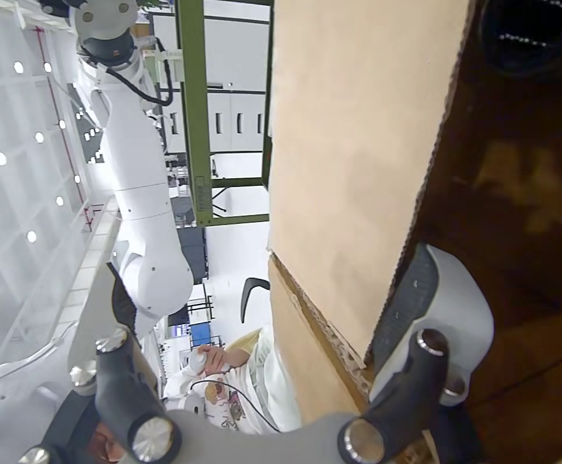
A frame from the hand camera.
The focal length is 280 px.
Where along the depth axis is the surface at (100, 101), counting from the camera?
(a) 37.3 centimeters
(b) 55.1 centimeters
a
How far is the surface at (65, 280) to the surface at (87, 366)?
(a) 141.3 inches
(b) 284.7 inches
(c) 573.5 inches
b
